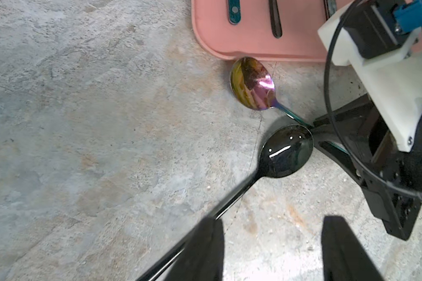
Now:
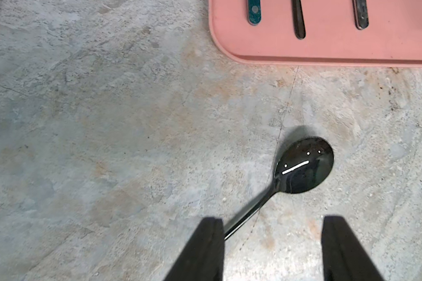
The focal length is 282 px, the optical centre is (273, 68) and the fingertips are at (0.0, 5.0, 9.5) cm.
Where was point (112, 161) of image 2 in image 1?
[98, 153]
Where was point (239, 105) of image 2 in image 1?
[221, 99]
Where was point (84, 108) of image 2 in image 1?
[70, 103]
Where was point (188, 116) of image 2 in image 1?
[173, 109]
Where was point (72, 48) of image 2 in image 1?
[58, 44]
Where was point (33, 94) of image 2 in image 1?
[18, 90]
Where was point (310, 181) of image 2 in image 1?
[293, 163]
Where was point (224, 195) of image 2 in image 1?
[208, 183]
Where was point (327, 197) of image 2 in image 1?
[305, 183]
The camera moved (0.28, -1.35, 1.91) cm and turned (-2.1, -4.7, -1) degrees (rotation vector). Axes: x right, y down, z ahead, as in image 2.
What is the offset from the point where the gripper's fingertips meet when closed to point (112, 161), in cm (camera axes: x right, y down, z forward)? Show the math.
Match in image 1: (98, 153)
Lens distortion: small
Without the rotation = (98, 153) rotated by (2.1, 4.7, 1) degrees = (129, 136)
Disparity in y = 136 - 161 = -25 px
Pixels from centre = 136 - 68 = 68 px
Depth = (focal length × move down - pixels from centre × move ahead) / disparity = (282 × (-1.35) - 68 × 1.91) / (-25) = (-380.7 - 129.88) / (-25) = -510.58 / (-25) = 20.4 cm
Right of the camera ≈ -11.6 cm
Down from the camera ≈ 6.3 cm
Offset = (right, down, depth) - fingertips = (-11.6, 6.3, 20.4) - (0.0, 5.0, 9.5) = (-11.6, 1.3, 10.9) cm
If I closed now, would that point be between the fingertips? no
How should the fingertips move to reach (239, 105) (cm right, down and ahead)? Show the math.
Match in image 1: (221, 99)
Lens distortion: small
Without the rotation = (221, 99) rotated by (2.1, 4.7, 1) degrees = (244, 88)
Disparity in y = 88 - 105 = -17 px
Pixels from centre = 88 - 68 = 20 px
Depth = (focal length × move down - pixels from centre × move ahead) / disparity = (282 × (-1.35) - 20 × 1.91) / (-17) = (-380.7 - 38.2) / (-17) = -418.9 / (-17) = 24.6 cm
Right of the camera ≈ -2.9 cm
Down from the camera ≈ 3.0 cm
Offset = (right, down, depth) - fingertips = (-2.9, 3.0, 24.6) - (0.0, 5.0, 9.5) = (-2.9, -2.0, 15.1) cm
If I closed now, would that point be between the fingertips? no
